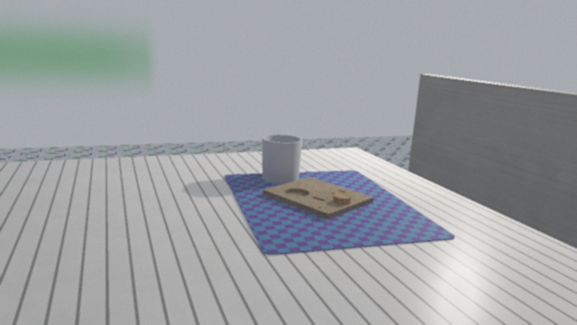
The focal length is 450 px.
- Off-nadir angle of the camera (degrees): 75°
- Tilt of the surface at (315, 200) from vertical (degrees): 88°
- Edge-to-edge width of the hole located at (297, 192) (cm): 5 centimetres
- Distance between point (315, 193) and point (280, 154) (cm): 12 centimetres
